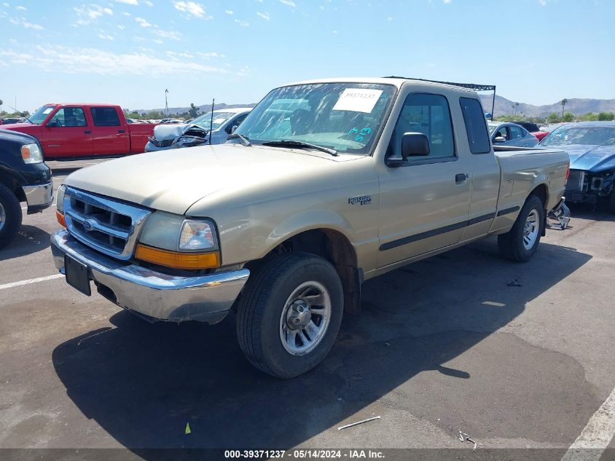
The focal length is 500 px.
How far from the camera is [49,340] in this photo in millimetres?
3915

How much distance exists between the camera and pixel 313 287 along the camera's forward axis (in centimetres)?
346

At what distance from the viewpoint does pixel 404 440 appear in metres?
2.83

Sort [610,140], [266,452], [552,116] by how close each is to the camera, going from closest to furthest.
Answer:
[266,452]
[610,140]
[552,116]

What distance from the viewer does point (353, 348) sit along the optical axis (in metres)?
3.90

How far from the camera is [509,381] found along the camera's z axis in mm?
3478

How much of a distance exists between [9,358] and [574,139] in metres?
11.0

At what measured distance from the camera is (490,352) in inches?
154

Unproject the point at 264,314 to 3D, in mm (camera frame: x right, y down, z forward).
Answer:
(-267, 520, 3102)

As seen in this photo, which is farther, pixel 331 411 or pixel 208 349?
pixel 208 349

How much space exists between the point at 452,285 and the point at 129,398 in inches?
137

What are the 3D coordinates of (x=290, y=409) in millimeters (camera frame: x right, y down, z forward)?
(-105, 1096, 3082)

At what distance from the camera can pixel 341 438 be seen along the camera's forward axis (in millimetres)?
2838

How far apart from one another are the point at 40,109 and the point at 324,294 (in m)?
14.1

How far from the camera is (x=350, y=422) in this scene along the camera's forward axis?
298 centimetres

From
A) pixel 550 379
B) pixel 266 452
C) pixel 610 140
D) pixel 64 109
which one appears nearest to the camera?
pixel 266 452

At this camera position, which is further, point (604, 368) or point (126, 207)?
point (604, 368)

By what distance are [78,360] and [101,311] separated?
889mm

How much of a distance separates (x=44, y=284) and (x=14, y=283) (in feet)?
0.98

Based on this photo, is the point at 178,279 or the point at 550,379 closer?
the point at 178,279

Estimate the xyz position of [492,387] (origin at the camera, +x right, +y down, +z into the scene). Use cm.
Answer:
(125, 106, 341)

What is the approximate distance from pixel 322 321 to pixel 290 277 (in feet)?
1.92

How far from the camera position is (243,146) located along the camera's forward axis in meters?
4.38
